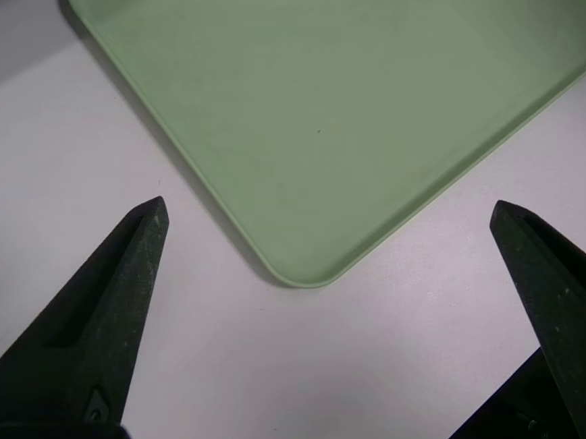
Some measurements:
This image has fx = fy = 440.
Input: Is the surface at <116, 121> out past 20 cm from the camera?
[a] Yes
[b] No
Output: [a] Yes
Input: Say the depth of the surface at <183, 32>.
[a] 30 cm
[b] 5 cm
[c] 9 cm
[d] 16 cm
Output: [a] 30 cm
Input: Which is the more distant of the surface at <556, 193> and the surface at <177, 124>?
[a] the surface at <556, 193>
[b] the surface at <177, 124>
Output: [a] the surface at <556, 193>
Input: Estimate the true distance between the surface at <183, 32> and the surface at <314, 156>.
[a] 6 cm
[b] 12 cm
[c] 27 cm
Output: [b] 12 cm
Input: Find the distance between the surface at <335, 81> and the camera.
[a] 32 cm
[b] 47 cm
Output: [a] 32 cm
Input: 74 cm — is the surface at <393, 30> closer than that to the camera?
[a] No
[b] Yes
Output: [b] Yes
